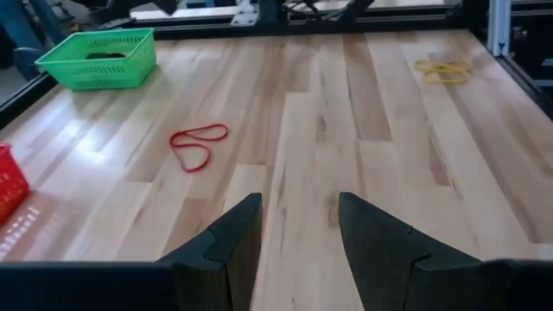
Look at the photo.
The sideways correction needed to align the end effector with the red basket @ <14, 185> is 289mm to the left.
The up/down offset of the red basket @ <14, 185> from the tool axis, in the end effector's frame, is 71mm down.
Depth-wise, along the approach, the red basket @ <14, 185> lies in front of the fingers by 167mm.
